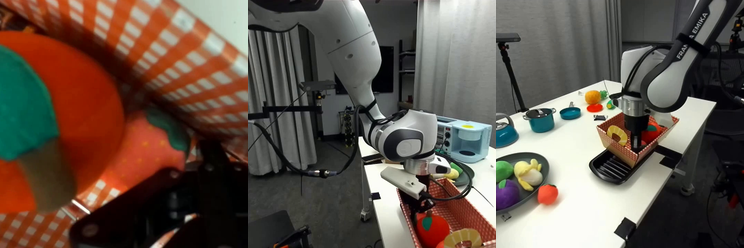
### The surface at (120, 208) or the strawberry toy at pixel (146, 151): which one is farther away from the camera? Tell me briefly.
the strawberry toy at pixel (146, 151)

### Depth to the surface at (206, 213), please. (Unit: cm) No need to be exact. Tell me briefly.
Maybe 8 cm.

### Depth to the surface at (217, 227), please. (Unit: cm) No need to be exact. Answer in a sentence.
It's about 8 cm away.

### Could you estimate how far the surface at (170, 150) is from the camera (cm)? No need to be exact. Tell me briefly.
Roughly 13 cm from the viewpoint.

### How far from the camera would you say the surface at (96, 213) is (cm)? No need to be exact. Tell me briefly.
Looks like 10 cm.

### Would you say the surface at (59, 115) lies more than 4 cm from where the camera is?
Yes.

